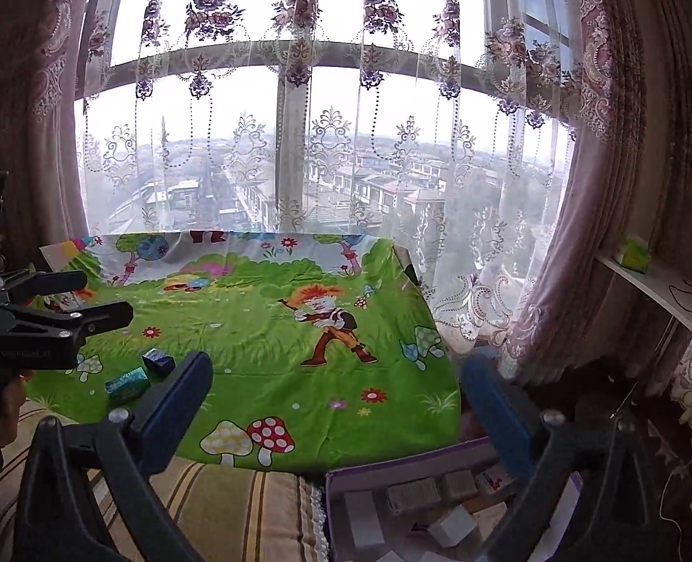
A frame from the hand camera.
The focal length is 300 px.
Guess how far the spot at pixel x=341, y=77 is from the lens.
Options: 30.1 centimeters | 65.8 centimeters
65.8 centimeters
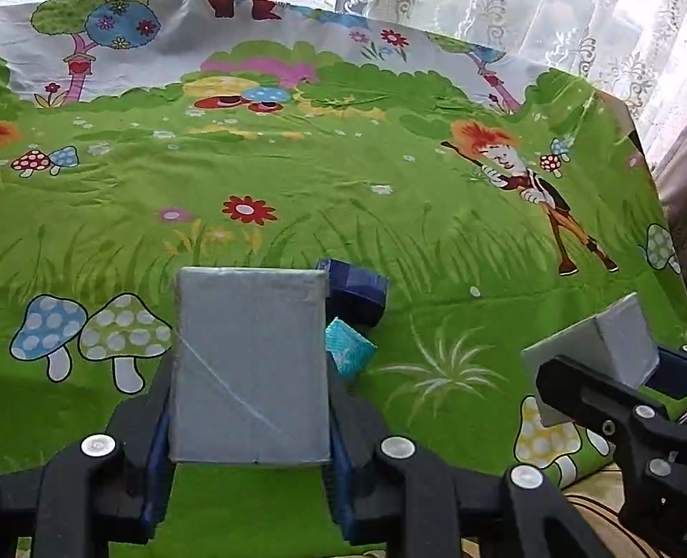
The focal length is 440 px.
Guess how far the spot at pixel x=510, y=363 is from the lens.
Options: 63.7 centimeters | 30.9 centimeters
30.9 centimeters
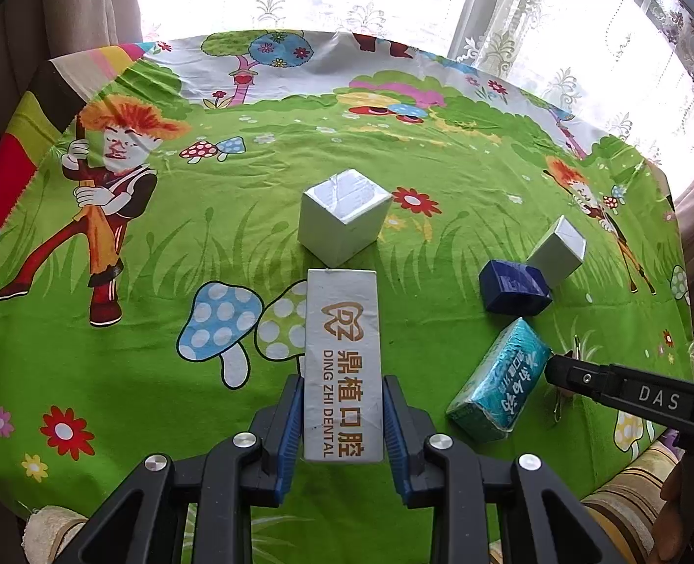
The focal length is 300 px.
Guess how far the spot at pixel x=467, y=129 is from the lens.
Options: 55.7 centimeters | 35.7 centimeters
35.7 centimeters
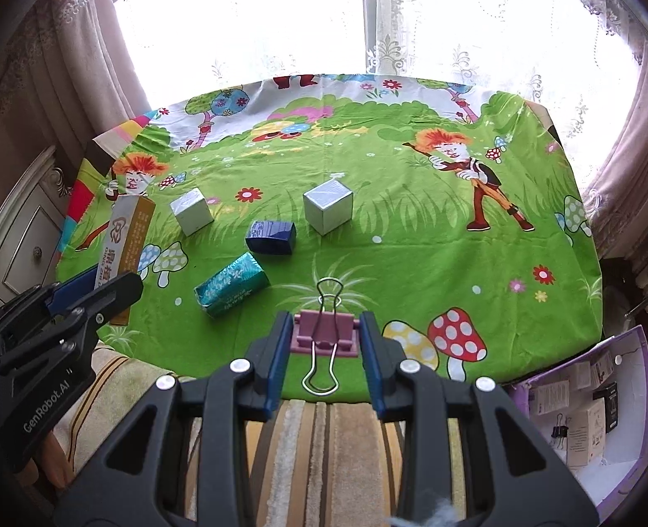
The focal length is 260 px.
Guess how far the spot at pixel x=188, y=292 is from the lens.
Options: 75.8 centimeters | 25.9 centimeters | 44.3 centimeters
25.9 centimeters
